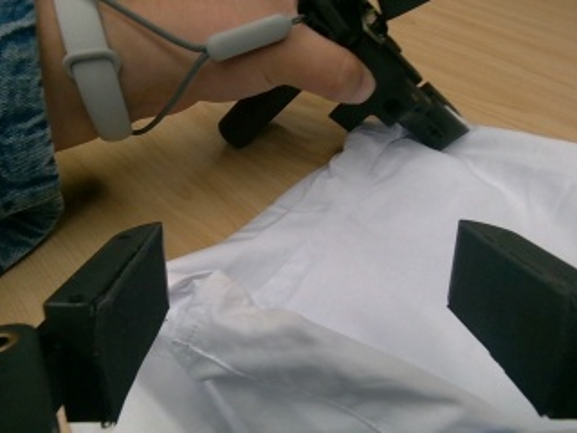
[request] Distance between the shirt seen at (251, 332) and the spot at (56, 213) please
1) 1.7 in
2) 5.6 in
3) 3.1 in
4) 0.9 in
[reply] 2
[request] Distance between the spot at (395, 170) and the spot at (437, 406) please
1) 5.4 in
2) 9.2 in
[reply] 1
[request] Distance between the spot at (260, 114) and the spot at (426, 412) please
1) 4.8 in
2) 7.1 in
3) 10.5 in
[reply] 2
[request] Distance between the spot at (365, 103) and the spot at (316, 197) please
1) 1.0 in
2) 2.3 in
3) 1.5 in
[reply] 2
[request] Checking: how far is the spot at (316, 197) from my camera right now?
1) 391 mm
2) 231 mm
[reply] 2
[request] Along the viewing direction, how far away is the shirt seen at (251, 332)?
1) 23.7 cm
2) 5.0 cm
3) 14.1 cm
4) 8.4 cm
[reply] 3
